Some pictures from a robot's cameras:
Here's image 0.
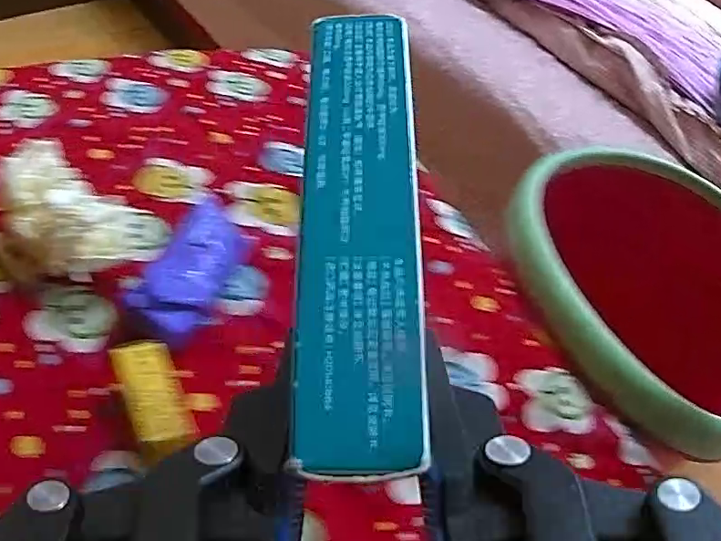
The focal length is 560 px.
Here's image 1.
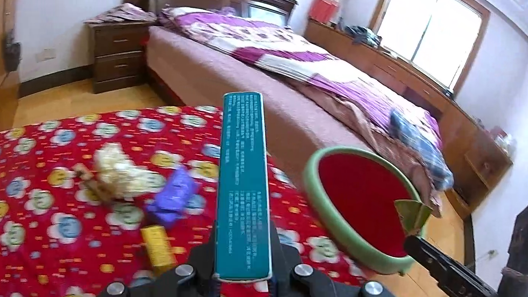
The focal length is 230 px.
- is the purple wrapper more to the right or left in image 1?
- Left
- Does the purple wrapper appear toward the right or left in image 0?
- Left
